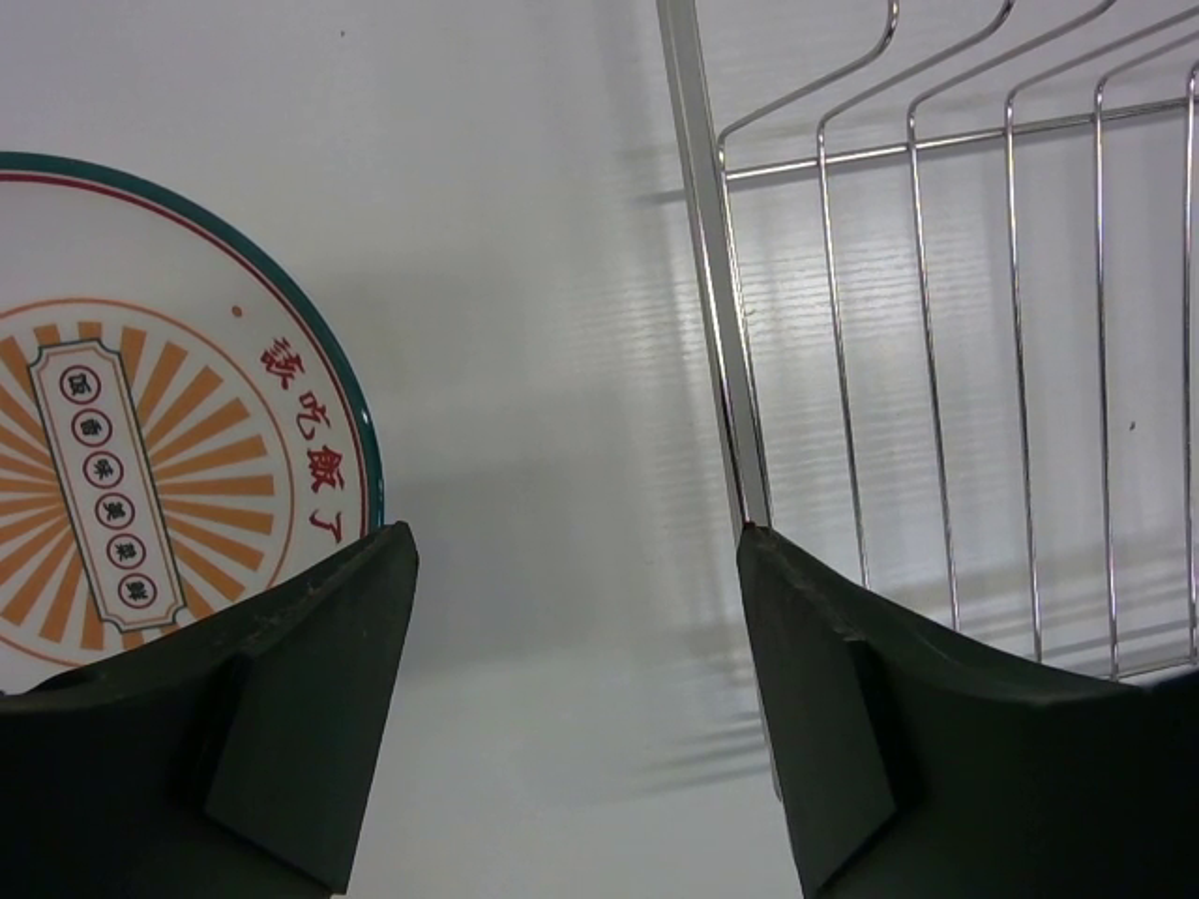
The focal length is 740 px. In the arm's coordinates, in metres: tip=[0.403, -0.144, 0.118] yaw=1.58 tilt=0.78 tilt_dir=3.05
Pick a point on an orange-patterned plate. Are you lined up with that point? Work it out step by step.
Orange-patterned plate: at (190, 450)
Spot straight below the gripper: (555, 476)
Gap right in the picture: about -0.119 m
Gap up in the picture: about 0.011 m
Picture right, in the arm's axes = (cos(yaw), sin(yaw)) = (cos(1.58), sin(1.58)) = (-0.009, 1.000)
Picture up, in the arm's axes = (-sin(yaw), cos(yaw)) = (-1.000, -0.009)
Move = gap right * picture right + gap up * picture up = -0.119 * (-0.009, 1.000) + 0.011 * (-1.000, -0.009) = (-0.010, -0.119) m
New position = tip + move = (0.403, -0.144) + (-0.010, -0.119) = (0.393, -0.263) m
Distance to move = sqrt((-0.010)^2 + (-0.119)^2) = 0.119 m
Lined up (within 0.02 m)? 0.119 >= 0.02, so no
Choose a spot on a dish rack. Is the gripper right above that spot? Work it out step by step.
Dish rack: at (971, 392)
Spot straight below the gripper: (555, 476)
Gap right in the picture: about 0.150 m
Gap up in the picture: about 0.028 m
Picture right, in the arm's axes = (cos(yaw), sin(yaw)) = (cos(1.58), sin(1.58)) = (-0.009, 1.000)
Picture up, in the arm's axes = (-sin(yaw), cos(yaw)) = (-1.000, -0.009)
Move = gap right * picture right + gap up * picture up = 0.150 * (-0.009, 1.000) + 0.028 * (-1.000, -0.009) = (-0.029, 0.150) m
New position = tip + move = (0.403, -0.144) + (-0.029, 0.150) = (0.374, 0.006) m
Distance to move = sqrt((-0.029)^2 + 0.150^2) = 0.153 m
Lined up (within 0.02 m)? 0.153 >= 0.02, so no
